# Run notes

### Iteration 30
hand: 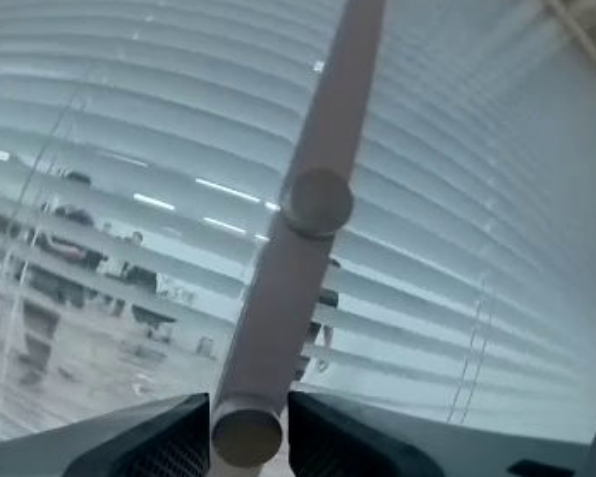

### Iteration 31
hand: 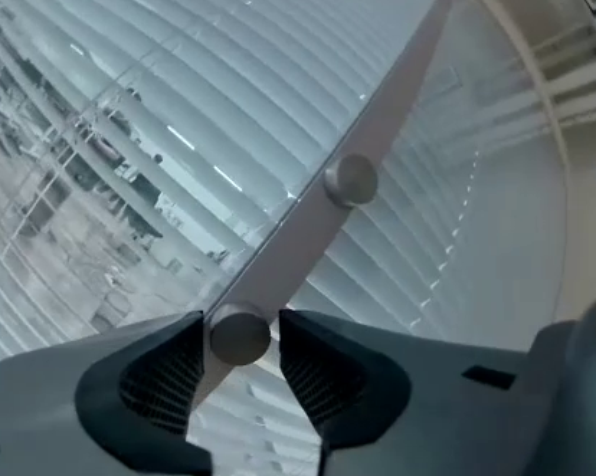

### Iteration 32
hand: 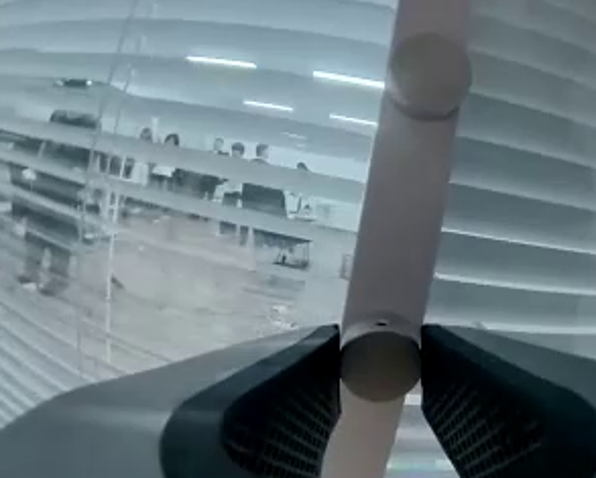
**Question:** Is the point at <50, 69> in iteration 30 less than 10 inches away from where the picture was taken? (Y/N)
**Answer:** Y

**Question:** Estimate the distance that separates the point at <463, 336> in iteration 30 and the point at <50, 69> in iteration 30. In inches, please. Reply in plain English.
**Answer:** The distance of the point at <463, 336> in iteration 30 from the point at <50, 69> in iteration 30 is about 15.0 inches.

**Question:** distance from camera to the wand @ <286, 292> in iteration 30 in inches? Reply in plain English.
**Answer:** From where the picture was taken, the wand @ <286, 292> in iteration 30 is about 4.4 inches away.

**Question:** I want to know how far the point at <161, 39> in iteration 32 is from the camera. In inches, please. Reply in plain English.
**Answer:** Measured from the camera, the point at <161, 39> in iteration 32 is 5.7 inches away.

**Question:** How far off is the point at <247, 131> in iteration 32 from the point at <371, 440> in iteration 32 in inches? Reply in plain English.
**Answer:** The straight-line distance between the point at <371, 440> in iteration 32 and the point at <247, 131> in iteration 32 is 5.7 inches.

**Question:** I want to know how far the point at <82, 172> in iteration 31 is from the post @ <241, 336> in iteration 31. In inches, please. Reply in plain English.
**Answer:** The post @ <241, 336> in iteration 31 lies at a distance from the point at <82, 172> in iteration 31 of about 5.5 inches.

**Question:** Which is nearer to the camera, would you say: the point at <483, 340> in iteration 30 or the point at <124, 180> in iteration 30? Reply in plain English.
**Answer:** Between the point at <124, 180> in iteration 30 and the point at <483, 340> in iteration 30, the nearer to the camera turns out to be the point at <124, 180> in iteration 30.

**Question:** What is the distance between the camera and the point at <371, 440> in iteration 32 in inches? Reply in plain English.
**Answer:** The depth of the point at <371, 440> in iteration 32 is 4.6 inches.

